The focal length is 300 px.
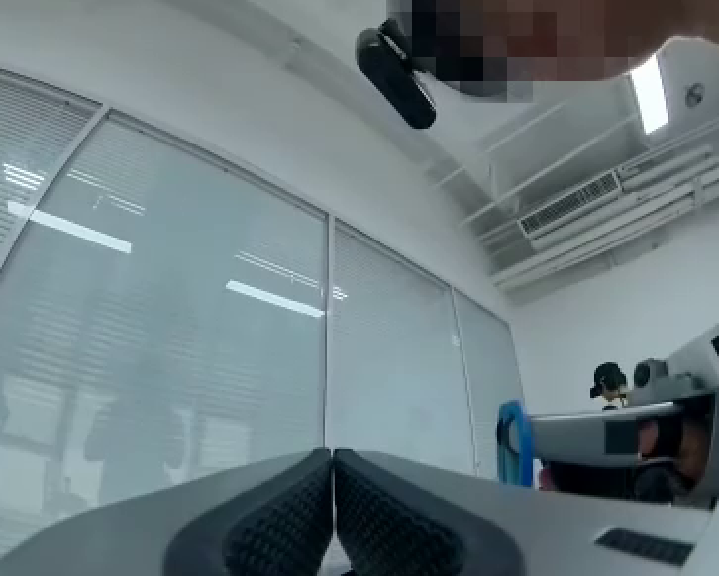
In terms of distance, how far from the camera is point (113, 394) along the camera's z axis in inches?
22.13

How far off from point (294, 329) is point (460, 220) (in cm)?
215.6

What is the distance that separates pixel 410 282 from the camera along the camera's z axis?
1686 millimetres

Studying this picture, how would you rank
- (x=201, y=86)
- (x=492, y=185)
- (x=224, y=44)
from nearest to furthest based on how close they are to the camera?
1. (x=201, y=86)
2. (x=224, y=44)
3. (x=492, y=185)

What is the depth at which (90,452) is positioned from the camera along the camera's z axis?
0.469 m

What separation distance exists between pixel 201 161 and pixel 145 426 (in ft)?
3.134

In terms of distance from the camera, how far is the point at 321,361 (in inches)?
41.39

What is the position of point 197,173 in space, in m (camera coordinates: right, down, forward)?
(-0.597, -0.441, 0.988)

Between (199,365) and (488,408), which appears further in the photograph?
(488,408)

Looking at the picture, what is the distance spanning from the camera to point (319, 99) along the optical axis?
183.3 cm

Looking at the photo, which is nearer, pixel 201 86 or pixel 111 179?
pixel 111 179

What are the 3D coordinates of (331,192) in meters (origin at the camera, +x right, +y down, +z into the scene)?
(-0.136, -0.487, 1.490)

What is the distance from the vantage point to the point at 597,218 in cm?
207.1

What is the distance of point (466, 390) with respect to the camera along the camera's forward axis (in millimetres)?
1661

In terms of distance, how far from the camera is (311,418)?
3.046 ft

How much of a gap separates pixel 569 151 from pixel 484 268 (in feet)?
4.095

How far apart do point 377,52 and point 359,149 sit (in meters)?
1.862

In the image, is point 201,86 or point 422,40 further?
point 201,86

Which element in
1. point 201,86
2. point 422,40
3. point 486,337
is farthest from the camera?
point 486,337

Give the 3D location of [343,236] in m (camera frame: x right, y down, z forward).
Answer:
(-0.074, -0.249, 1.426)

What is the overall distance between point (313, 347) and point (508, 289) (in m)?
2.367

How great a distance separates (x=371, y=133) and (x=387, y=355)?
1681 mm

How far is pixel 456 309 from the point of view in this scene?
195.3 cm
